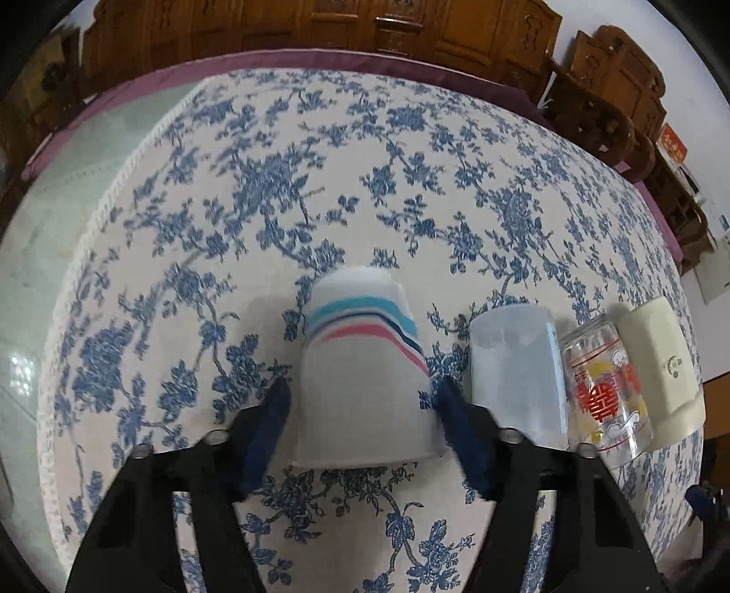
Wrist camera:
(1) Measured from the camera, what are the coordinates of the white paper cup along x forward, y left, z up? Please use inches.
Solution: (4.0, 0.0, -0.9)
